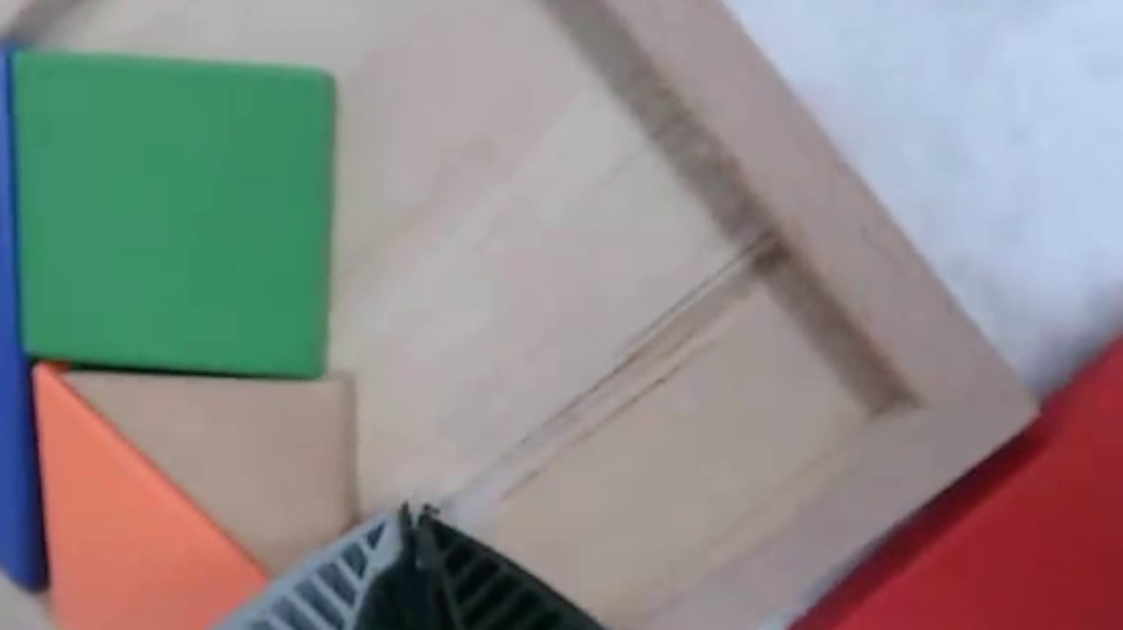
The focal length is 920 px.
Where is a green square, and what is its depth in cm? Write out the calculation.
Pixel: (175, 181)
Endpoints: (19, 206), (329, 223)
Span in the image = √((329 − 19)² + (223 − 206)²) = 310 px
True span ≈ 3.6 cm
Distance = focal length × true span ÷ span in the image = 920 × 3.6 ÷ 310 = 10.7 cm
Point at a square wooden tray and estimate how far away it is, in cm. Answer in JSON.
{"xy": [637, 327], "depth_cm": 11.5}
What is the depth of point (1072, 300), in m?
0.114
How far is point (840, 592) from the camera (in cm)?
12.1
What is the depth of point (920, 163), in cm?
11.2
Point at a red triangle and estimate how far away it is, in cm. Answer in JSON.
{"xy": [1002, 581], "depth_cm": 11.4}
